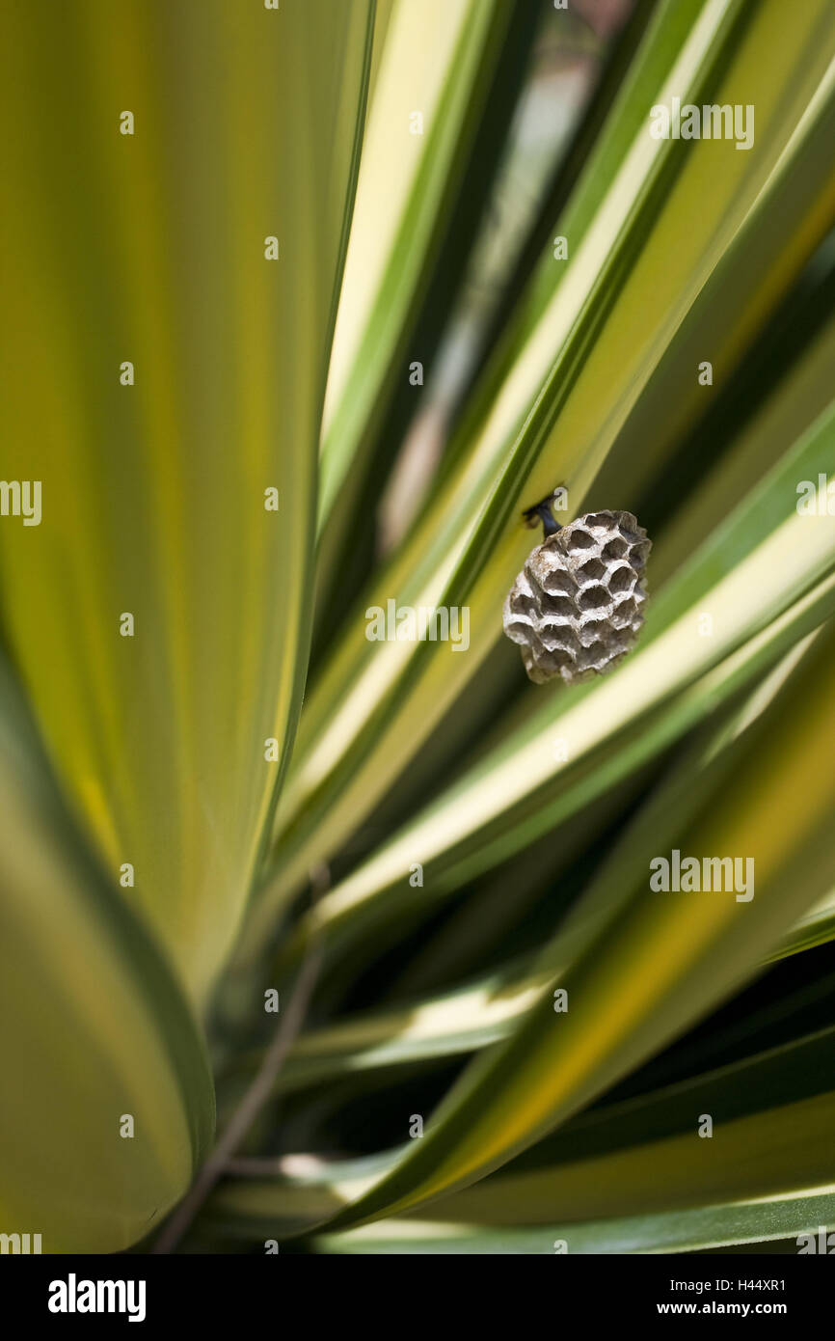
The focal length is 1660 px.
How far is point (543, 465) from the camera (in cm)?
37.2
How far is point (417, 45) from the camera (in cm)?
41.9
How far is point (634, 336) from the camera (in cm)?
36.6
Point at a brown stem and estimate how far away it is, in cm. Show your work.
Position in the image: (254, 1089)
Endpoints: (171, 1250), (326, 866)
Span in the image = √((326 - 171)² + (1250 - 866)²) = 414 px
Physical span ≈ 10.0 cm
Distance from the camera = focal length · physical span / span in the image = 1660 · 10.0 / 414 = 40.1 cm
